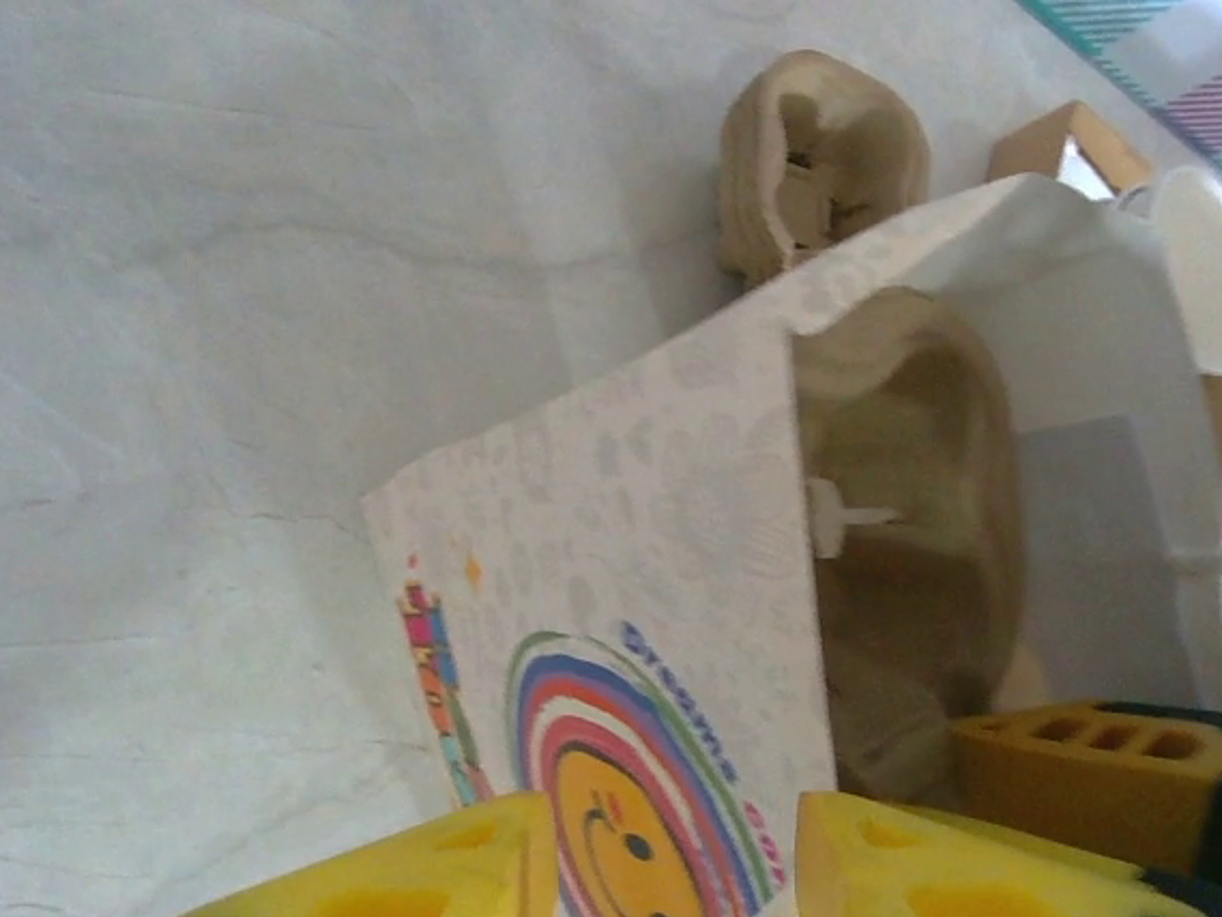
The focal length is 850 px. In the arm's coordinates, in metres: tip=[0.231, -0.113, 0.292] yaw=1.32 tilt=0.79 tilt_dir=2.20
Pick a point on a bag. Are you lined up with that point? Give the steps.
Bag: pixel (907, 540)
Spot straight below the gripper: (287, 686)
Offset right in the image ~ 0.111 m
Offset up in the image ~ 0.044 m
Image right, in the arm's axes = (cos(yaw), sin(yaw)) = (cos(1.32), sin(1.32)) = (0.248, 0.969)
Image up, in the arm's axes = (-sin(yaw), cos(yaw)) = (-0.969, 0.248)
Move = offset right * image right + offset up * image up = 0.111 * (0.248, 0.969) + 0.044 * (-0.969, 0.248) = (-0.015, 0.118) m
New position = tip + move = (0.231, -0.113) + (-0.015, 0.118) = (0.216, 0.005) m
Length of the move = sqrt((-0.015)**2 + 0.118**2) = 0.119 m
Lined up (within 0.02 m)? 0.119 >= 0.02, so no
